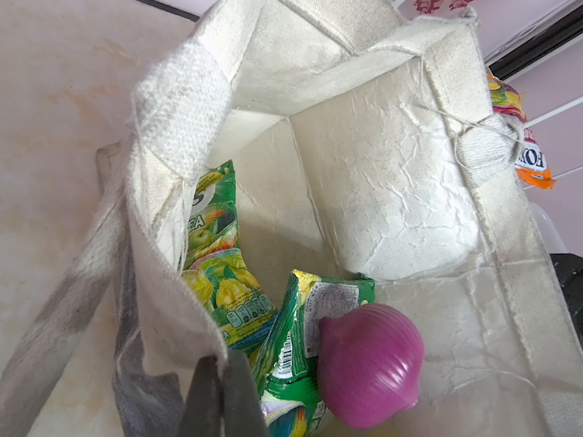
<question>Where along the depth axis is point column 550, row 371, counting from the camera?</question>
<answer>0.269 m.</answer>
<question>Where along the depth axis is point column 182, row 383, counting from the camera?</question>
<answer>0.103 m.</answer>
<question>Where along the depth axis is the purple onion located at column 367, row 365, counting from the camera?</question>
<answer>0.226 m.</answer>
<question>Where along the depth axis is point column 432, row 220, counting from the camera?</question>
<answer>0.279 m.</answer>
